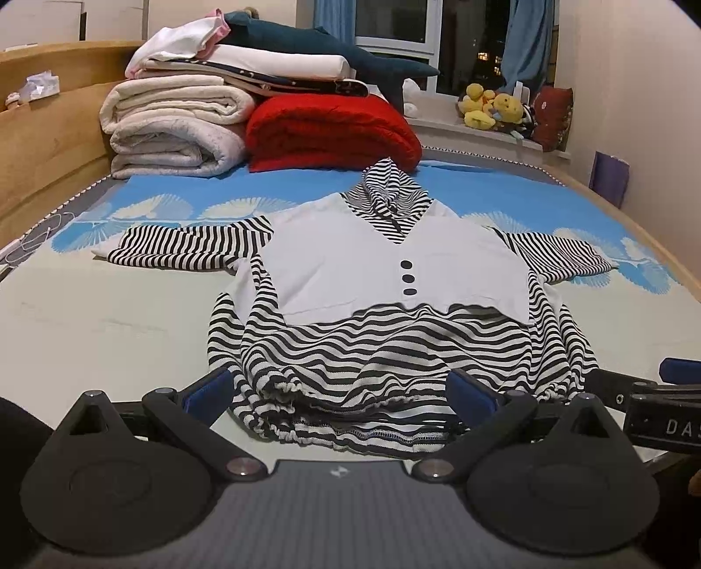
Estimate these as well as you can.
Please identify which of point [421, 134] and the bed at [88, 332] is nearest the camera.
Pretty sure it's the bed at [88, 332].

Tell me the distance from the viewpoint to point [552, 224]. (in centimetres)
Roughly 79.5 centimetres from the viewpoint.

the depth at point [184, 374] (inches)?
It's about 13.9 inches away.

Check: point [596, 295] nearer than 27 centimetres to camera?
No

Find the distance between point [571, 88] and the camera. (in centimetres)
115.4 centimetres from the camera.

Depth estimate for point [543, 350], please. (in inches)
I'd say 14.7 inches.

